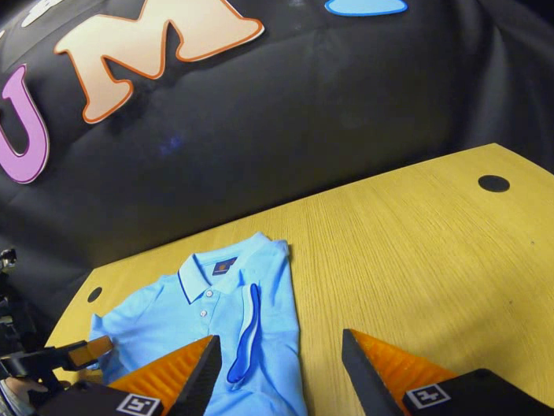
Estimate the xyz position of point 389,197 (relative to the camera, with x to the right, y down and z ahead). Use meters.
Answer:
(0.185, -0.023, 0.387)

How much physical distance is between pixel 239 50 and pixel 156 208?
1.208 feet

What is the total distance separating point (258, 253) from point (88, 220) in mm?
416

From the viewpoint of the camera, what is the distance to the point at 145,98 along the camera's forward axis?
13.64 inches

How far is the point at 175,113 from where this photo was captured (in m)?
0.37

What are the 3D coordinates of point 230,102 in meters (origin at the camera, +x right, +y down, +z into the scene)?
(-0.073, -0.193, 0.369)

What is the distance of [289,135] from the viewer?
16.00 inches

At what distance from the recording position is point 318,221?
39.8cm

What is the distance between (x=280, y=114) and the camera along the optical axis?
385mm

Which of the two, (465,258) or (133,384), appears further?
(465,258)

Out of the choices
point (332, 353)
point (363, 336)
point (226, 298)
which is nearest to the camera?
point (363, 336)

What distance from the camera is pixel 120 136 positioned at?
1.238ft

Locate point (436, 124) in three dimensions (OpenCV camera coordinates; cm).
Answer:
(31.5, -19.9, 40.3)

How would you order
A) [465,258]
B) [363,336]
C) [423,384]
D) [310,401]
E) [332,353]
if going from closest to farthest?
[423,384] → [363,336] → [310,401] → [332,353] → [465,258]

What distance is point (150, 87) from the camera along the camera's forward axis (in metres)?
0.34

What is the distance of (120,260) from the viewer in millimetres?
547

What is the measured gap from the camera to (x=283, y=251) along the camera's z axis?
339mm

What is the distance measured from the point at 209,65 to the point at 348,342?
1.415 ft

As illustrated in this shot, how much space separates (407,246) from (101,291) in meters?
0.63

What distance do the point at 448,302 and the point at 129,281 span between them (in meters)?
0.56

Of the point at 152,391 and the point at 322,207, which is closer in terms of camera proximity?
the point at 152,391

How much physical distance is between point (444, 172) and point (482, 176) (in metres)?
0.08

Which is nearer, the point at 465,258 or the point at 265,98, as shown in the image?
the point at 465,258
